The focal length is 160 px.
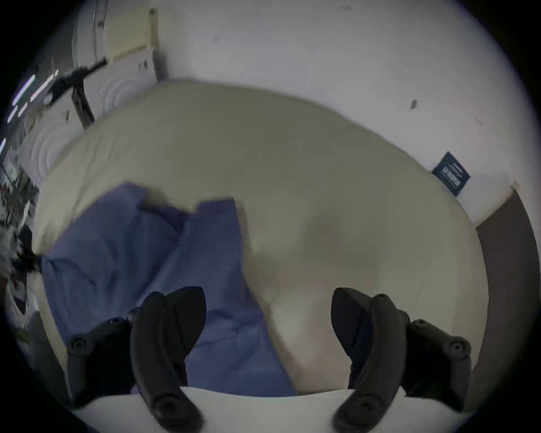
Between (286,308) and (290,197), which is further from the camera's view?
(290,197)

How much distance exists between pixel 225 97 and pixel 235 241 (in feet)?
1.580

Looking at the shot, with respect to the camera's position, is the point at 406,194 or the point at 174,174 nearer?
the point at 174,174

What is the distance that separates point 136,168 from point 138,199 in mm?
93

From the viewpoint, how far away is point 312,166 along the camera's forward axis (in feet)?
0.868

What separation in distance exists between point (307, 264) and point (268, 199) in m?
0.099

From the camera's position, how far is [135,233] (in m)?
0.159

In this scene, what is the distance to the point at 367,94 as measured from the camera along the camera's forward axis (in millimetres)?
401

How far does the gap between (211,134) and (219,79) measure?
561 millimetres

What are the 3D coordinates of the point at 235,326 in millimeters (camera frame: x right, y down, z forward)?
(-33, 103, 127)

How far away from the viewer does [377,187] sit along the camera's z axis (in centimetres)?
26.6

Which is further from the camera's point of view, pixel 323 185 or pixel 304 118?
pixel 304 118

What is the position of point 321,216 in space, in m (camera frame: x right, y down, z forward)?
(0.069, 0.000, 0.213)

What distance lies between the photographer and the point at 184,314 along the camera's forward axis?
70mm

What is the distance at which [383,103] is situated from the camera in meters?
0.389

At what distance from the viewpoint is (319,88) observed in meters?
0.483

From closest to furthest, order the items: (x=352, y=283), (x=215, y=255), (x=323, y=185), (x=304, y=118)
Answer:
(x=215, y=255) → (x=352, y=283) → (x=323, y=185) → (x=304, y=118)

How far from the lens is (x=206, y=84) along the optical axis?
0.492 m

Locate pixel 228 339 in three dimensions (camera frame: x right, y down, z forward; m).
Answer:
(-0.040, 0.117, 0.120)

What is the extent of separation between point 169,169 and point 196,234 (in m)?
0.152

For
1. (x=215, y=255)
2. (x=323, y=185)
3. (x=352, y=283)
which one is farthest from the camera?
(x=323, y=185)

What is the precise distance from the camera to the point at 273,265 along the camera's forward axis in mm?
173

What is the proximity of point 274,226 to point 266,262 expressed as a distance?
0.150 feet
